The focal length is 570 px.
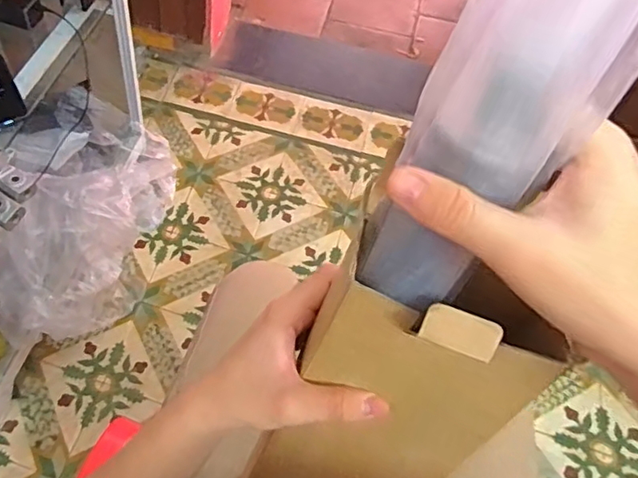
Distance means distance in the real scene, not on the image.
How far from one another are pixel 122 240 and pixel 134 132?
0.908ft

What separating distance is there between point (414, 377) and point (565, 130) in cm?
15.9

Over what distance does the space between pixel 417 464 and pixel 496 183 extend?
0.682ft

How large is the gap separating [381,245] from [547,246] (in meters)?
0.075

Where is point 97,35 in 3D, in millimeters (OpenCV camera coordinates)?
(-474, -438, 1127)

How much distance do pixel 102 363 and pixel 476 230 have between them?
1.089 metres

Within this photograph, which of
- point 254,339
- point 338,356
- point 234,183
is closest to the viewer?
point 338,356

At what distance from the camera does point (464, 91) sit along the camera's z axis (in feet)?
0.783

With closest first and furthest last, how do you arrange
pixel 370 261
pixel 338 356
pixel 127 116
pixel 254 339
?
pixel 370 261 → pixel 338 356 → pixel 254 339 → pixel 127 116

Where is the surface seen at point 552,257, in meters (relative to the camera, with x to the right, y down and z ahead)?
(0.085, 0.006, 0.234)

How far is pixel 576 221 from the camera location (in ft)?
0.786

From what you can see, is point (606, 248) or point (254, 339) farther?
point (254, 339)

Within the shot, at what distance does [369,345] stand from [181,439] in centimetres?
14.4

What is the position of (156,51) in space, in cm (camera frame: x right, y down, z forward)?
(-48.9, -56.2, 160.4)

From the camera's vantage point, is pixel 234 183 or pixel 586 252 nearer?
pixel 586 252

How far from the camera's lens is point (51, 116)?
1.081m

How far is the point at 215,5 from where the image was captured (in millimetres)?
1542

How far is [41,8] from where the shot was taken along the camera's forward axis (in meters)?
0.971

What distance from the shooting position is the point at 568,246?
23.4 cm

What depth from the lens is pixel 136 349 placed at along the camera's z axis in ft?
3.886

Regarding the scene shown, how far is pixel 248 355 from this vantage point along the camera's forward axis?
1.198 feet

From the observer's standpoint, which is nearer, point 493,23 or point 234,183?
point 493,23

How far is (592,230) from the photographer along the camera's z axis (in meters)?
0.237
